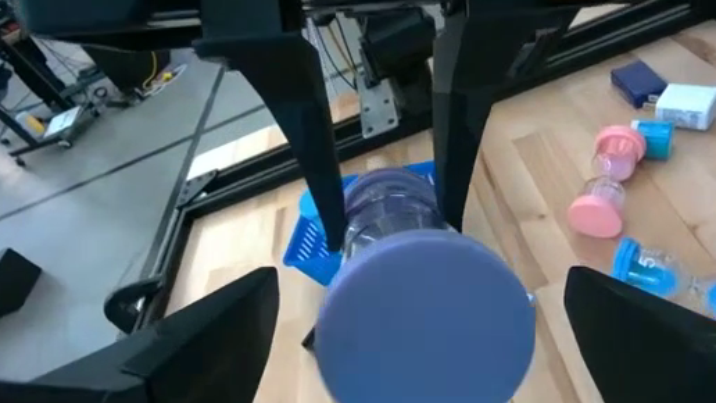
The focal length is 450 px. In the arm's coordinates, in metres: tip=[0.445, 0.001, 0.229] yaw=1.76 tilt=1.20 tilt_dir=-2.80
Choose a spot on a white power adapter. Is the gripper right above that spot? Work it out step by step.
White power adapter: at (687, 104)
Where the gripper would land: below the image
Offset right in the image: about 0.209 m
Offset up in the image: about 0.303 m
Image right, in the arm's axes = (cos(yaw), sin(yaw)) = (cos(1.76), sin(1.76)) = (-0.188, 0.982)
Image up, in the arm's axes = (-sin(yaw), cos(yaw)) = (-0.982, -0.188)
Move = offset right * image right + offset up * image up = 0.209 * (-0.188, 0.982) + 0.303 * (-0.982, -0.188) = (-0.337, 0.148) m
New position = tip + move = (0.445, 0.001) + (-0.337, 0.148) = (0.108, 0.149) m
Distance to move = sqrt((-0.337)^2 + 0.148^2) = 0.368 m
Lined up (within 0.02 m)? 0.368 >= 0.02, so no
